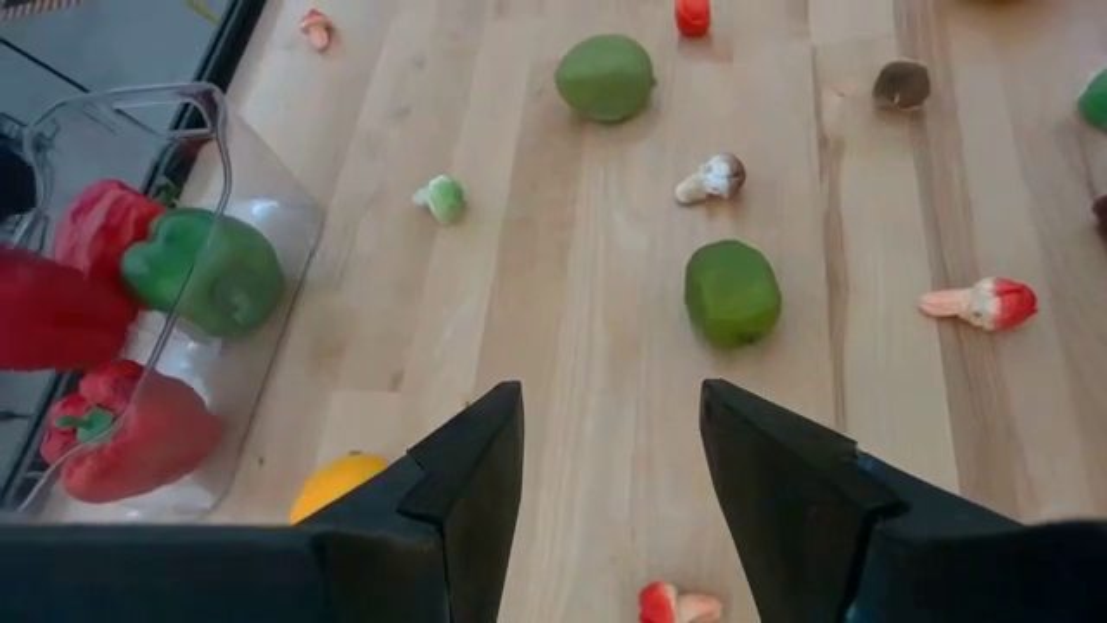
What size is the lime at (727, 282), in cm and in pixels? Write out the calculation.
Actual size ≈ 5.1 cm
Edge pixels: (714, 242), (747, 341)
Size in the image = √((747 − 714)² + (341 − 242)²) = 104 px
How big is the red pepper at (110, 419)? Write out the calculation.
Actual size ≈ 7.1 cm
Edge pixels: (79, 386), (170, 483)
Size in the image = √((170 − 79)² + (483 − 386)²) = 133 px
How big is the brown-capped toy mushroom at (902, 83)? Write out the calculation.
Actual size ≈ 2.6 cm
Edge pixels: (902, 61), (902, 111)
Size in the image = 111 − 61 = 50 px
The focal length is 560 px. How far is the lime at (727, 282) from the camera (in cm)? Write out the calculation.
Distance from the camera = focal length × actual size / size in the image = 560 × 5.1 / 104 = 27.5 cm
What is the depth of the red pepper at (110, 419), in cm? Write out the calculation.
Distance from the camera = focal length × actual size / size in the image = 560 × 7.1 / 133 = 29.9 cm
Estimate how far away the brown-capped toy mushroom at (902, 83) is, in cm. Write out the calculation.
Distance from the camera = focal length × actual size / size in the image = 560 × 2.6 / 50 = 29.1 cm
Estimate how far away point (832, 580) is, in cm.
6.3
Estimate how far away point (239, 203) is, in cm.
34.9
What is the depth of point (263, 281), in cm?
36.1
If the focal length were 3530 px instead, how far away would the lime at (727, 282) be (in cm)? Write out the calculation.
Distance from the camera = focal length × actual size / size in the image = 3530 × 5.1 / 104 = 173.1 cm
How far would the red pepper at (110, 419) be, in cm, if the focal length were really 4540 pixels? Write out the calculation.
Distance from the camera = focal length × actual size / size in the image = 4540 × 7.1 / 133 = 242.4 cm
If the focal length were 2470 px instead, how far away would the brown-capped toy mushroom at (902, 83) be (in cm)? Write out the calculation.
Distance from the camera = focal length × actual size / size in the image = 2470 × 2.6 / 50 = 128.4 cm
